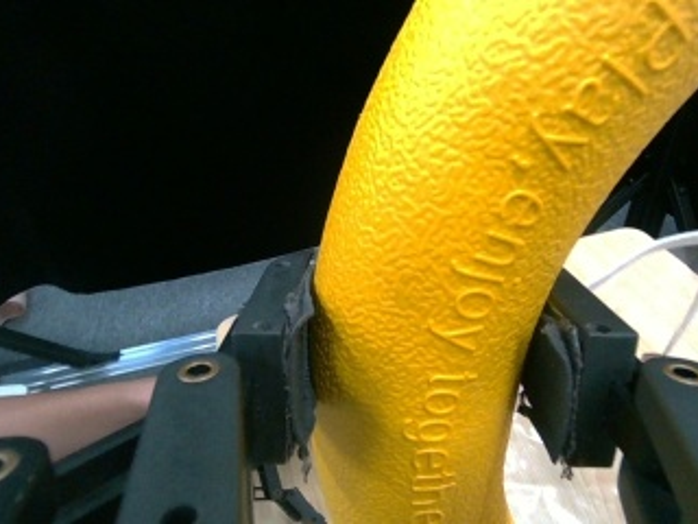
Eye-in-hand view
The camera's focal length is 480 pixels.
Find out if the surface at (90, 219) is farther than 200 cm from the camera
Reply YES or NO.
NO
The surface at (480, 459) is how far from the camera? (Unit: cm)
I'd say 8.5 cm.
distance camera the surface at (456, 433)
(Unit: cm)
The depth is 8.0 cm.
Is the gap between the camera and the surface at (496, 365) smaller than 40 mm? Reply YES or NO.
NO
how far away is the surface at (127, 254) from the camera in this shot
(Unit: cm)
I'd estimate 121.9 cm.
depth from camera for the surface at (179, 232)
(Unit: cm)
Its depth is about 119.4 cm.
